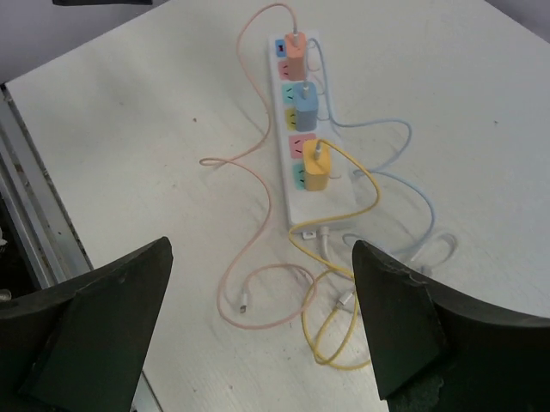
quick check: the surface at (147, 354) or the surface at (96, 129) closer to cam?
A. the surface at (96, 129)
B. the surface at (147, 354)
B

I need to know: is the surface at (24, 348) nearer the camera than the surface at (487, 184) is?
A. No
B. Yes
B

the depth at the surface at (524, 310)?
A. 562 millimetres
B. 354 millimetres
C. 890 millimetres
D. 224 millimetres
B

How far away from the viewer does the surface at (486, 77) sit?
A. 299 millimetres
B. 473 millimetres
B

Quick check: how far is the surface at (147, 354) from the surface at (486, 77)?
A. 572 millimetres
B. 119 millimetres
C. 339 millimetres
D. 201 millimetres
A

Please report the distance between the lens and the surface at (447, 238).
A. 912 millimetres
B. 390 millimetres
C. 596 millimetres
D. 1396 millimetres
B

